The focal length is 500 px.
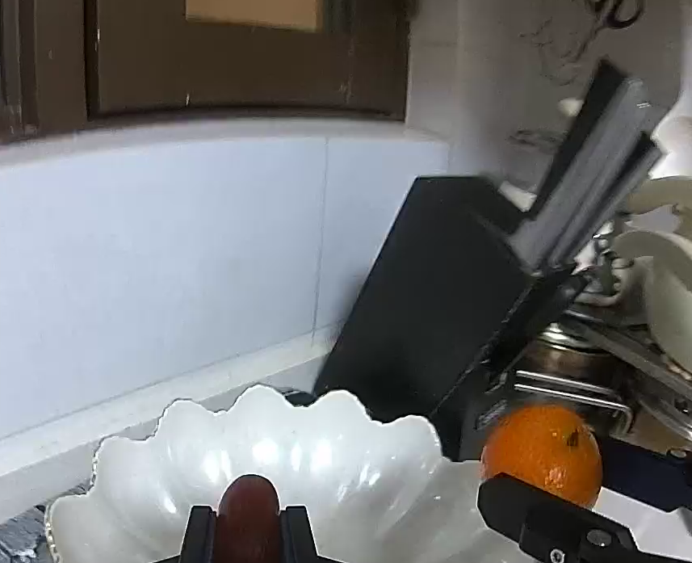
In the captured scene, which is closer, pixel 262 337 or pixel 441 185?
pixel 441 185

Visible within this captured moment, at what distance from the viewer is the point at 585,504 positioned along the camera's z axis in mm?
140

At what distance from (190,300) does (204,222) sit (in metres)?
0.061

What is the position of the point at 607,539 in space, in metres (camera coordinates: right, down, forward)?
(0.070, 0.058, 0.101)

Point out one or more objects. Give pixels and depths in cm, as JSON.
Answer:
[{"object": "small dark red fruit", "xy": [247, 544], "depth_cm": 9.9}, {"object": "orange", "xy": [542, 454], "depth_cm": 14.3}, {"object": "white scalloped bowl", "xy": [358, 467], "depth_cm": 34.5}]

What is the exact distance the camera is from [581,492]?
138mm

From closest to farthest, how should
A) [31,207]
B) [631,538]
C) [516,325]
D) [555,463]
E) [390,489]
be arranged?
[631,538] → [555,463] → [31,207] → [516,325] → [390,489]

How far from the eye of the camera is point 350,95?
1.652 feet

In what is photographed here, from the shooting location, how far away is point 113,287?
1.030 ft

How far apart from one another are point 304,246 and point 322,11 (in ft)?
0.855

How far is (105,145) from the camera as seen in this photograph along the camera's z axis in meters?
0.289

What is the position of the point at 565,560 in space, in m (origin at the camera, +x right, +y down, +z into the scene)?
(0.062, 0.067, 0.107)

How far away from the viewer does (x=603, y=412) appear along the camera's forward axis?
0.475 metres

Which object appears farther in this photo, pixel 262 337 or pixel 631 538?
pixel 262 337

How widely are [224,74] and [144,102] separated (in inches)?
3.01

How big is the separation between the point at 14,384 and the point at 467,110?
0.513m

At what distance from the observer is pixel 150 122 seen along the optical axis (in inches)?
14.02

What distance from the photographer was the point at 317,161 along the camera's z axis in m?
0.410
